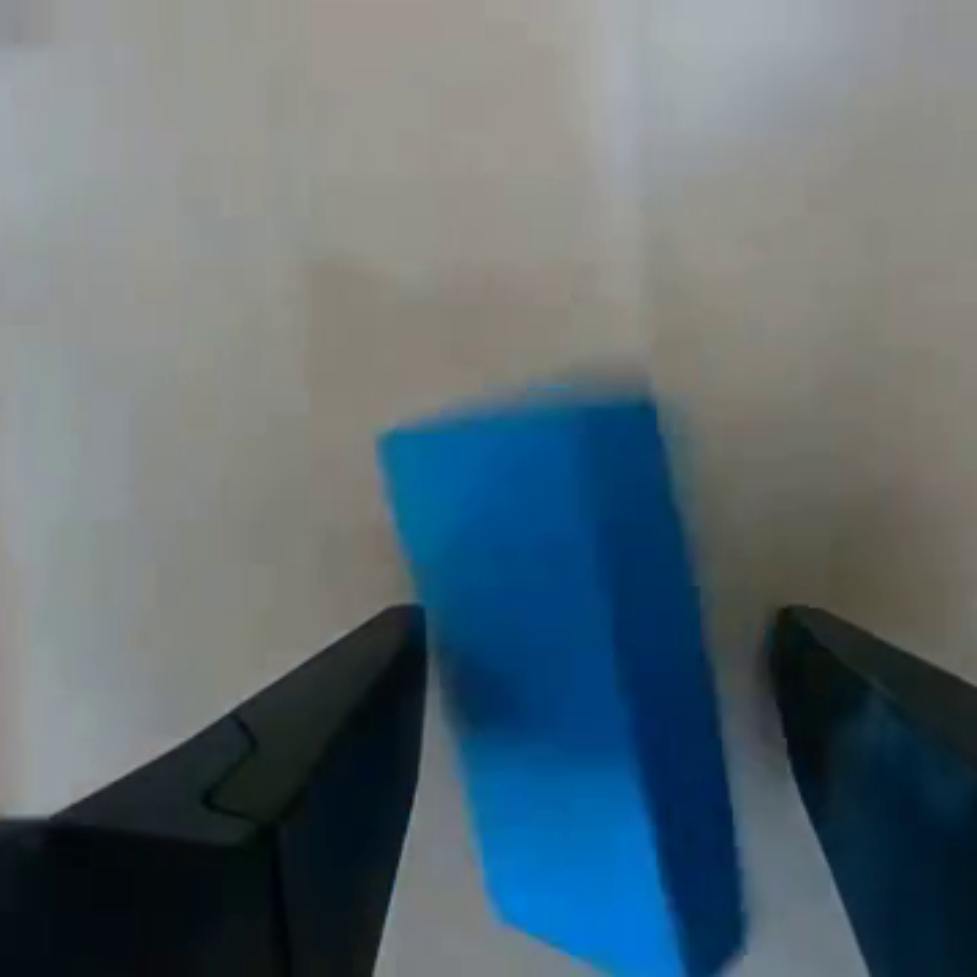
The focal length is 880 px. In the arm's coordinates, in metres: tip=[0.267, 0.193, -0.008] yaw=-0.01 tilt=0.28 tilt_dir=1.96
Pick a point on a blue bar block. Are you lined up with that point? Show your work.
Blue bar block: pixel (568, 682)
Going straight down, the gripper lands at: (613, 649)
Error right in the image ≈ -0.004 m
Error up in the image ≈ 0.001 m
Image right, in the arm's axes = (cos(yaw), sin(yaw)) = (cos(-0.01), sin(-0.01)) = (1.000, -0.010)
Image up, in the arm's axes = (-sin(yaw), cos(yaw)) = (0.010, 1.000)
Move = error right × image right + error up × image up = -0.004 × (1.000, -0.010) + 0.001 × (0.010, 1.000) = (-0.004, 0.001) m
New position = tip + move = (0.267, 0.193) + (-0.004, 0.001) = (0.263, 0.194) m
Length of the move = √((-0.004)² + 0.001²) = 0.004 m
Lined up (within 0.02 m)? 0.004 < 0.02, so yes
